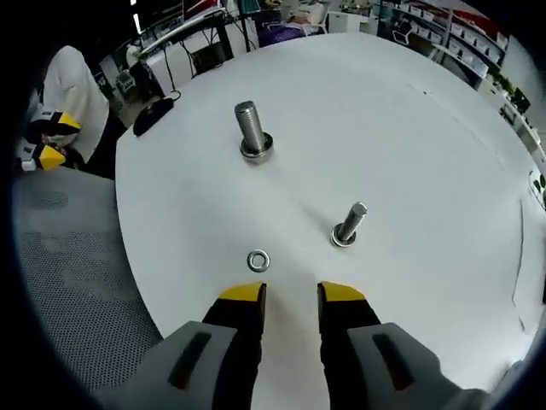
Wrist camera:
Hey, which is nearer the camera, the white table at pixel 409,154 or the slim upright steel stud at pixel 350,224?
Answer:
The slim upright steel stud.
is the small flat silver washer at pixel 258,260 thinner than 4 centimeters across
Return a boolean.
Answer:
True
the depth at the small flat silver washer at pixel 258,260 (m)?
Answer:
0.145 meters.
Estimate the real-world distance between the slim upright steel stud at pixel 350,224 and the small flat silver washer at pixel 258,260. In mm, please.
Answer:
82 millimeters.
